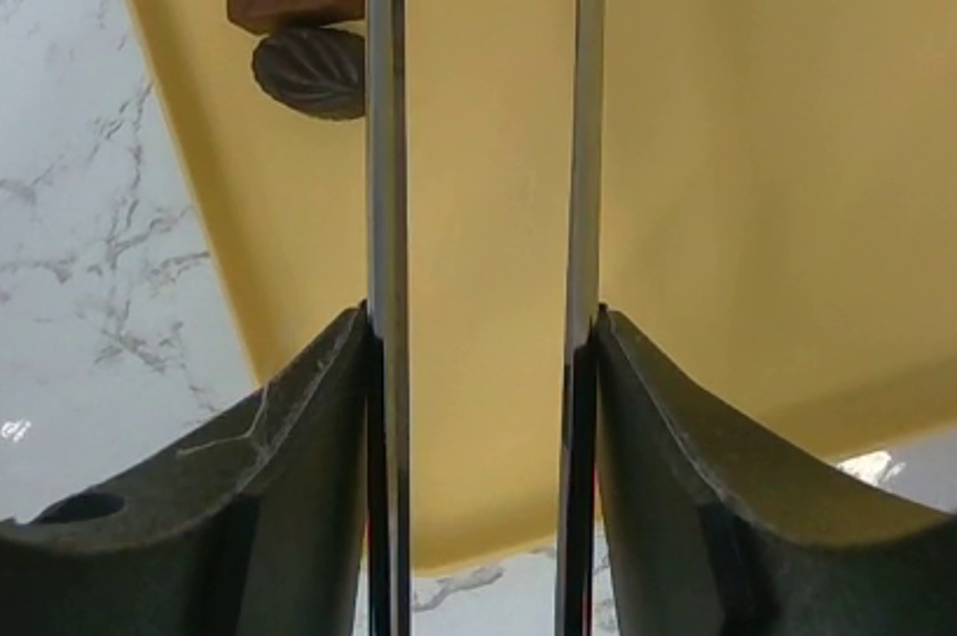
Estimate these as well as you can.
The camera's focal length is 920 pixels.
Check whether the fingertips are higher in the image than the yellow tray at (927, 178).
No.
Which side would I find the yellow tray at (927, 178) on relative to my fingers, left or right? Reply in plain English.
Aligning the TCP with the yellow tray requires a shift to the right.
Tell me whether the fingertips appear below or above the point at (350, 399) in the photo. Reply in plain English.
In the photo, the fingertips are above the point at (350, 399).
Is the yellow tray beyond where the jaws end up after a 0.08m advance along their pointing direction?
no
